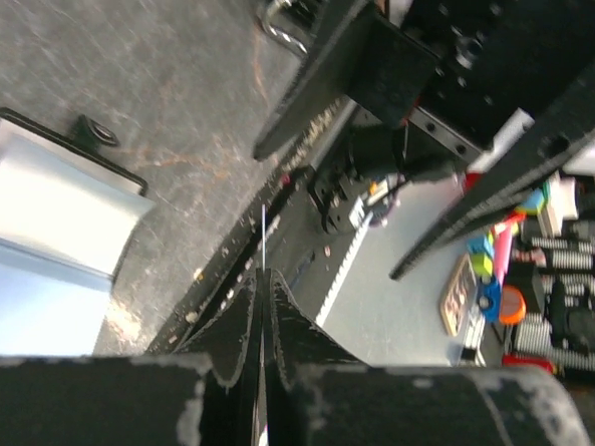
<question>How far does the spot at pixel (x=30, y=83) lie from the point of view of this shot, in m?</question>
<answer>0.250 meters</answer>
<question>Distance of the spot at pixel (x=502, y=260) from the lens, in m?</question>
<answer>0.915 meters</answer>
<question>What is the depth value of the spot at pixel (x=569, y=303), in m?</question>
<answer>3.499 meters</answer>
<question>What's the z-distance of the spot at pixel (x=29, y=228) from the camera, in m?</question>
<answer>0.239 meters</answer>
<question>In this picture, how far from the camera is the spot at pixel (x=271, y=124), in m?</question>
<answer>0.207 meters</answer>
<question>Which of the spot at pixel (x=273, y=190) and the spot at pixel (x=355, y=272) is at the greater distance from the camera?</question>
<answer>The spot at pixel (x=355, y=272)</answer>
